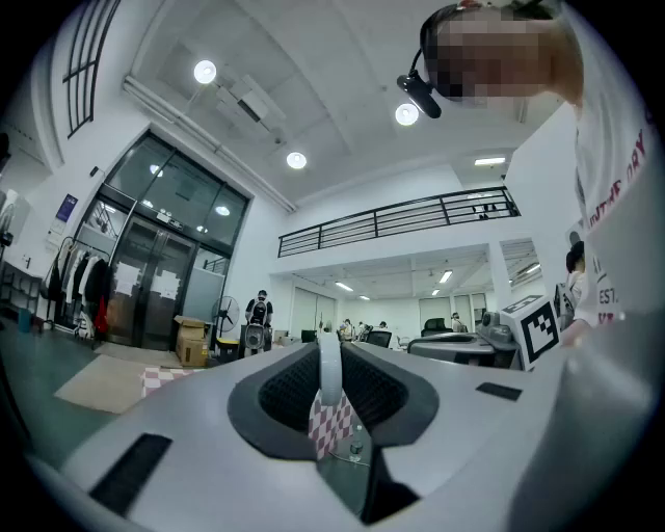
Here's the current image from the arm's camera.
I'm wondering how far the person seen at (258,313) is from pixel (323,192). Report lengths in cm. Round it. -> 392 cm
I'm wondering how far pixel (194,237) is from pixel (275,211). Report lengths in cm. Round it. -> 272 cm
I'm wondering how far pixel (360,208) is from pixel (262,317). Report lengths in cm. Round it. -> 343 cm
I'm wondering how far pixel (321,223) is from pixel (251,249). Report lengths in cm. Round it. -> 205 cm
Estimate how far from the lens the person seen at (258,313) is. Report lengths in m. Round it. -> 2.85 m
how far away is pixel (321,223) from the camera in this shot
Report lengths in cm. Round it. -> 422 cm
